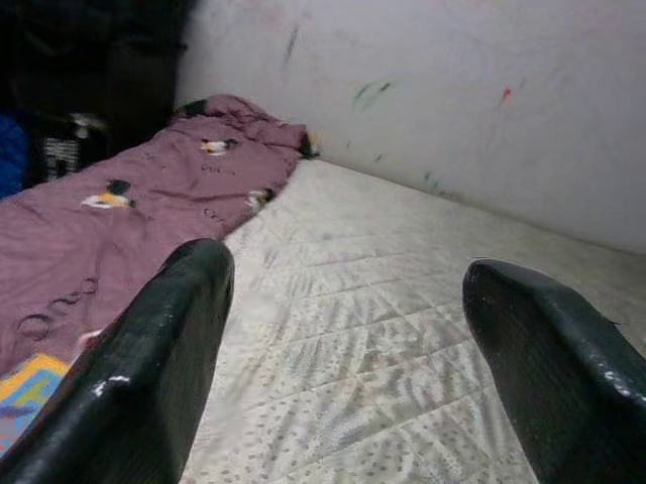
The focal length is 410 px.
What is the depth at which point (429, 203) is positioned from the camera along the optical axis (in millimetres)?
1414

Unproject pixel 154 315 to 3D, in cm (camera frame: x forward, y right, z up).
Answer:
(6.6, -2.7, -1.2)

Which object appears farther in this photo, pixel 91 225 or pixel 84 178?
pixel 84 178

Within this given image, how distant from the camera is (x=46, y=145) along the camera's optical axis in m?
1.30

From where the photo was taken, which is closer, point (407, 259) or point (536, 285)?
point (536, 285)

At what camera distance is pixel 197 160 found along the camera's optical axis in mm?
1141

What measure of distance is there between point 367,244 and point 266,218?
0.849 feet

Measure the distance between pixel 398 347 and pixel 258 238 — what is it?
1.293 feet

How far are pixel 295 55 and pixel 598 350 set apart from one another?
151.3 cm

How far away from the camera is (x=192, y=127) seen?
133.6 cm

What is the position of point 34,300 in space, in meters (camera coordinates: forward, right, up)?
(0.575, -0.404, -0.083)

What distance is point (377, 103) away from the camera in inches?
56.25

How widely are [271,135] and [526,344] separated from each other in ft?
4.61

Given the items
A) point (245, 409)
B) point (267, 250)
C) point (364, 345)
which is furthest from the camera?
point (267, 250)

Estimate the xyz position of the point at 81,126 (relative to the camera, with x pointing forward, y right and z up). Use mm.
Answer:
(1270, -751, 358)

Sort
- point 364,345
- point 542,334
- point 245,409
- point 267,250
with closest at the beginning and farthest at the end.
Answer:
point 542,334, point 245,409, point 364,345, point 267,250

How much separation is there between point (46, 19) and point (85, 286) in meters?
0.88

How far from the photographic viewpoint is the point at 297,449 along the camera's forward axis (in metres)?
0.51

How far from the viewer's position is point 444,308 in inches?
33.83

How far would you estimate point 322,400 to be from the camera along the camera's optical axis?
0.58 metres

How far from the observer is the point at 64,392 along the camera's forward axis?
0.06 m

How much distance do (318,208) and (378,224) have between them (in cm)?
17.2

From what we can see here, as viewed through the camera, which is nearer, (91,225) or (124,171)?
(91,225)
